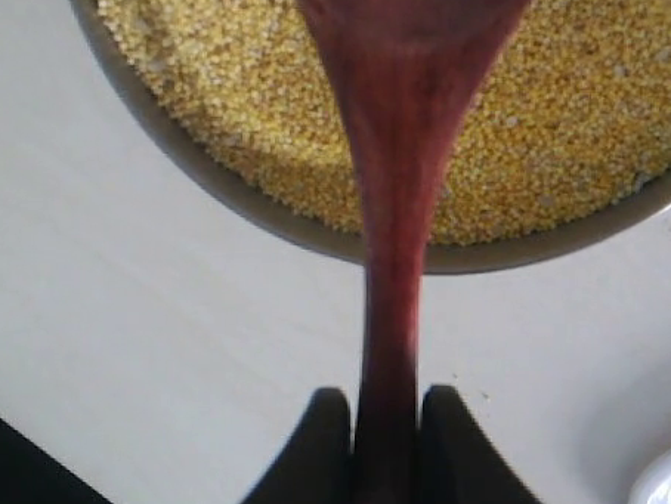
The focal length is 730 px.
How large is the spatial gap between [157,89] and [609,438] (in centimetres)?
18.8

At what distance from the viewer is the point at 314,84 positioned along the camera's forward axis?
0.16m

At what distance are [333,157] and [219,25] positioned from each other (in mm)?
36

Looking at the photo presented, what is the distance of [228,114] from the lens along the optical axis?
16.2 cm

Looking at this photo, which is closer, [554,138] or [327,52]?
[327,52]

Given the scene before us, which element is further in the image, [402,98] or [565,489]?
[565,489]

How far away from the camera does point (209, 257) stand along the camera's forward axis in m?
0.25

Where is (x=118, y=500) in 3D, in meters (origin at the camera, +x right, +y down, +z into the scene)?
(-0.084, 0.097, 0.294)

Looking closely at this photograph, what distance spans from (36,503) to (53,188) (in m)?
0.14

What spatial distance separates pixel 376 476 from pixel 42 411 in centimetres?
21.5

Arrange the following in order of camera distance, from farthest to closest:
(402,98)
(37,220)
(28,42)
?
(37,220)
(28,42)
(402,98)

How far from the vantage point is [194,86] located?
0.16m

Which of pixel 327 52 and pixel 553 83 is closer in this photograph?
pixel 327 52

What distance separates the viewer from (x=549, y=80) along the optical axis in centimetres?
15.1

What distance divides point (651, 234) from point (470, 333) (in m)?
0.07

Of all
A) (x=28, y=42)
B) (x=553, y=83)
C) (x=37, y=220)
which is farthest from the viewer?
(x=37, y=220)

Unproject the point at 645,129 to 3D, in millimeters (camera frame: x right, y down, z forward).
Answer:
(64, -26, 149)

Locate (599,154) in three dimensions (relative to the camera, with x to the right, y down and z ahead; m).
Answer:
(0.056, -0.021, 0.152)

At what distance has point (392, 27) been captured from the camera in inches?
3.80

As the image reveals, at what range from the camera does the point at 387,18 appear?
9.7 centimetres

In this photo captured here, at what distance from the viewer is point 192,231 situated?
0.24 m

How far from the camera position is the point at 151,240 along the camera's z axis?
0.811ft
